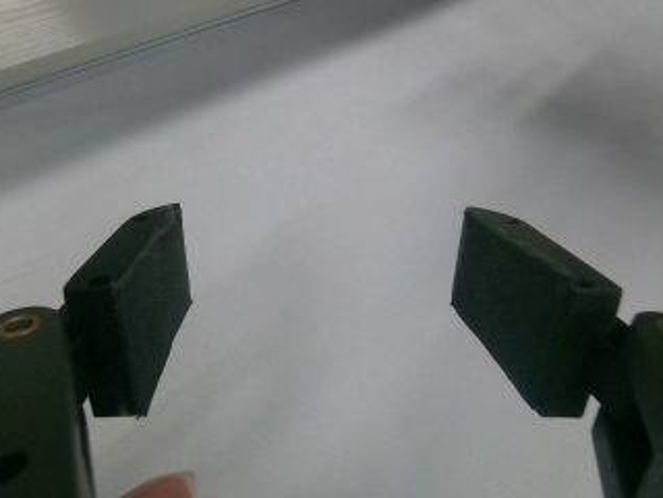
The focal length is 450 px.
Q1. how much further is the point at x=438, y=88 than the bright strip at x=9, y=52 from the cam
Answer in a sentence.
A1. The additional distance from the camera to the point at x=438, y=88, beyond the bright strip at x=9, y=52, is 96 mm.

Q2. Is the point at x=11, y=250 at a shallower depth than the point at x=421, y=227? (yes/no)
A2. Yes.

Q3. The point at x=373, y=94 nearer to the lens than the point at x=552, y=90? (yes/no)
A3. Yes.

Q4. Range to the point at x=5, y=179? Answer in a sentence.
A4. The distance between the lens and the point at x=5, y=179 is 161 mm.

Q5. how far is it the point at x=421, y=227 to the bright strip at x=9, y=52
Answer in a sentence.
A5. The actual distance between the point at x=421, y=227 and the bright strip at x=9, y=52 is close to 190 mm.

